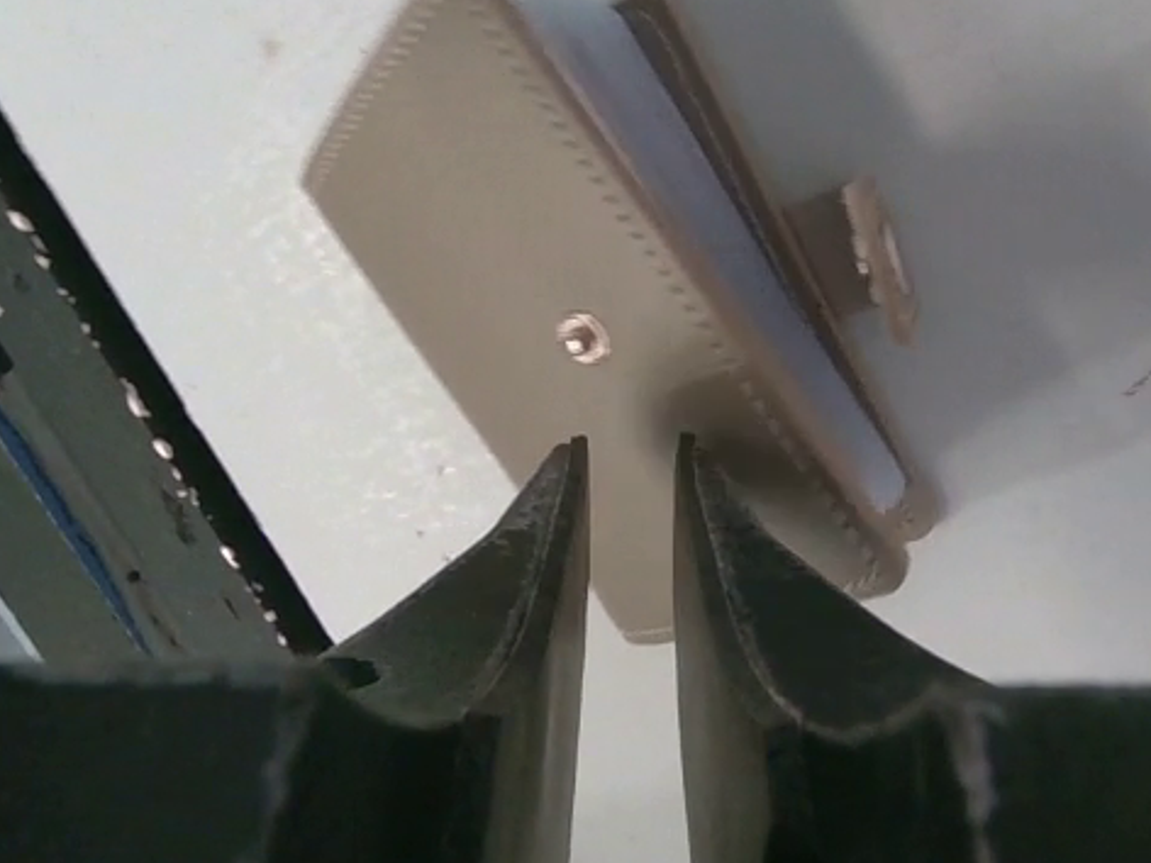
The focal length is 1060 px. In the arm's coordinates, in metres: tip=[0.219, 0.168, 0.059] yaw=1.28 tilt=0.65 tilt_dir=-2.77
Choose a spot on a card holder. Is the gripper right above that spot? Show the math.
Card holder: at (584, 332)
Where the gripper would land: (656, 437)
Error right in the image: about -0.012 m
Error up in the image: about 0.014 m
Image right, in the arm's axes = (cos(yaw), sin(yaw)) = (cos(1.28), sin(1.28)) = (0.287, 0.958)
Image up, in the arm's axes = (-sin(yaw), cos(yaw)) = (-0.958, 0.287)
Move = error right * image right + error up * image up = -0.012 * (0.287, 0.958) + 0.014 * (-0.958, 0.287) = (-0.017, -0.007) m
Target = tip + move = (0.219, 0.168) + (-0.017, -0.007) = (0.202, 0.161) m
Length of the move = sqrt((-0.017)^2 + (-0.007)^2) = 0.018 m
Lined up (within 0.02 m)? 0.018 < 0.02, so yes
